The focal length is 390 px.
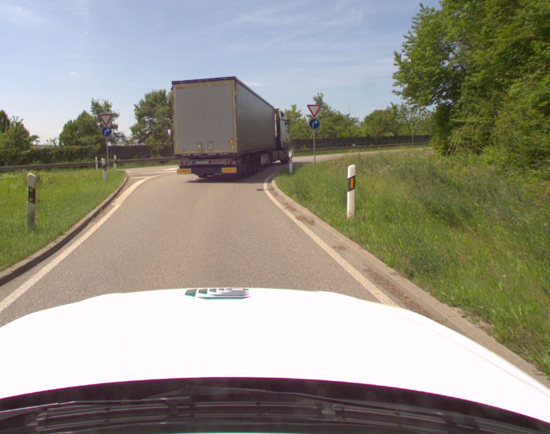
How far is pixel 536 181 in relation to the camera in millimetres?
11873

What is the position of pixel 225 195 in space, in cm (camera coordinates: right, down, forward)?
(-151, -61, 1141)

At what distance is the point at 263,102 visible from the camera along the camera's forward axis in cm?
2178

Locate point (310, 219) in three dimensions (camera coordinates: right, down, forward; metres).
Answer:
(0.59, 0.02, 7.66)

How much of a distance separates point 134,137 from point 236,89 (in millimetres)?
38253

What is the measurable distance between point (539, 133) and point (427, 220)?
795cm

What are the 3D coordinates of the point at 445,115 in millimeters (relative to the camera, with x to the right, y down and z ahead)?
(9158, -5621, 22817)

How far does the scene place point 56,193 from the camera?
10636mm

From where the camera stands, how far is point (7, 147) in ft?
110

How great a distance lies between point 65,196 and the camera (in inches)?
389

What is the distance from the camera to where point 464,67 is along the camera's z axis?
22084 mm

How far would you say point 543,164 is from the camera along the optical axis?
13.0m

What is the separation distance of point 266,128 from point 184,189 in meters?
11.0

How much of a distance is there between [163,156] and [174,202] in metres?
28.3

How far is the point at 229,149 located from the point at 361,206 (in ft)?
22.8

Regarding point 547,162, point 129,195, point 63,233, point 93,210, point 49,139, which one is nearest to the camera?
point 63,233

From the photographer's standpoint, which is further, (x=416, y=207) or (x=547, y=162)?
(x=547, y=162)

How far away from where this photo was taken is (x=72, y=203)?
850 cm

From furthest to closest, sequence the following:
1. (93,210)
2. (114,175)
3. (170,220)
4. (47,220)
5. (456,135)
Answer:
(456,135) > (114,175) > (93,210) > (170,220) > (47,220)

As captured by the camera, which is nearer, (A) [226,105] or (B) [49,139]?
(A) [226,105]

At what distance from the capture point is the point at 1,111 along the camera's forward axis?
4859 cm

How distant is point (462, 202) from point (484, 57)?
11.6m

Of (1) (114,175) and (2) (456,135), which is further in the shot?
(2) (456,135)
